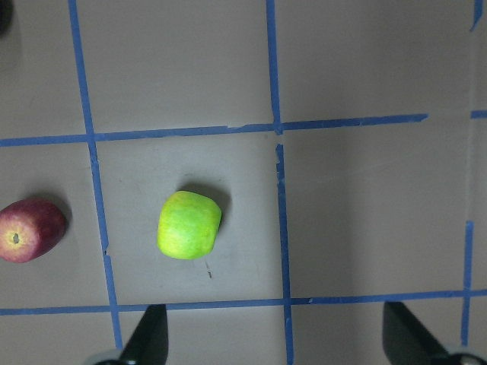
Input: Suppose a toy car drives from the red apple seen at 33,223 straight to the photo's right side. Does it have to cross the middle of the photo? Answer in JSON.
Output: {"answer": "yes"}
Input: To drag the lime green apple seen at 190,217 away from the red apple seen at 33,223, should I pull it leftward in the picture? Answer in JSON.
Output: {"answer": "no"}
